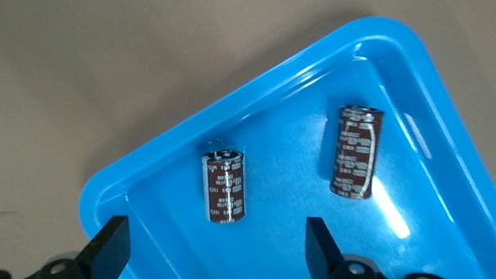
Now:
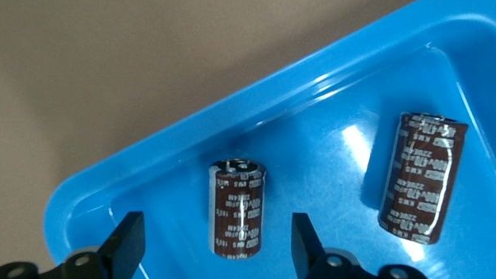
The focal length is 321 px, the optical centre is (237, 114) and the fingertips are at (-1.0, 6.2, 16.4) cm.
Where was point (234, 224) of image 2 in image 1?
[223, 197]
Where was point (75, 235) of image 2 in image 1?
[103, 217]
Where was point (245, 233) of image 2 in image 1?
[232, 203]
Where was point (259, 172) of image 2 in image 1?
[239, 158]
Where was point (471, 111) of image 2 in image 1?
[391, 102]
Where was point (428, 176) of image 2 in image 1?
[358, 150]
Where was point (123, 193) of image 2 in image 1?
[136, 183]
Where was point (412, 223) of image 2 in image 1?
[350, 185]
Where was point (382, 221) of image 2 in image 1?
[331, 186]
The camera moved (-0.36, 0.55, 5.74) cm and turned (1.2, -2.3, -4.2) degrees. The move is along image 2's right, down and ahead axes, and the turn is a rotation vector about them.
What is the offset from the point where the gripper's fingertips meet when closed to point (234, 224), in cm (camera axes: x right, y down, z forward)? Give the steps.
Same point in image 1: (223, 197)
Lens distortion: small
Without the rotation = (223, 197) rotated by (-1.2, 2.3, 4.2) degrees = (230, 203)
Shift in y = 203 - 224 = -21 px
Pixels from centre = 203 - 114 = 89 px
Depth = (focal length × move down - pixels from centre × move ahead) / shift = (321 × 0.55 - 89 × 5.74) / (-21) = (176.55 - 510.86) / (-21) = -334.31 / (-21) = 15.9 cm
Right of the camera = (x - centre x) × depth / focal length = (234 - 237) × 15.9 / 321 = -0.1 cm
Down from the camera = (y - centre y) × depth / focal length = (224 - 114) × 15.9 / 321 = 5.4 cm
From the fingertips = (right, down, depth) - fingertips = (-0.1, 5.4, 15.9) - (-1.0, 6.2, 16.4) = (0.9, -0.8, -0.5) cm
Would the fingertips close on that exact spot? yes
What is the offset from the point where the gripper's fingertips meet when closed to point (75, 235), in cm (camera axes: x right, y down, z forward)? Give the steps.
Same point in image 1: (103, 217)
Lens distortion: small
Without the rotation = (103, 217) rotated by (-1.2, 2.3, 4.2) degrees = (110, 213)
Shift in x = 110 - 75 = 35 px
Pixels from centre = 110 - 237 = -127 px
Depth = (focal length × move right - pixels from centre × move ahead) / shift = (321 × (-0.36) - (-127) × 5.74) / 35 = (-115.56 - (-728.98)) / 35 = 613.42 / 35 = 17.5 cm
Right of the camera = (x - centre x) × depth / focal length = (75 - 237) × 17.5 / 321 = -8.8 cm
Down from the camera = (y - centre y) × depth / focal length = (235 - 114) × 17.5 / 321 = 6.6 cm
From the fingertips = (right, down, depth) - fingertips = (-8.8, 6.6, 17.5) - (-1.0, 6.2, 16.4) = (-7.8, 0.4, 1.1) cm
Would the fingertips close on that exact spot? no
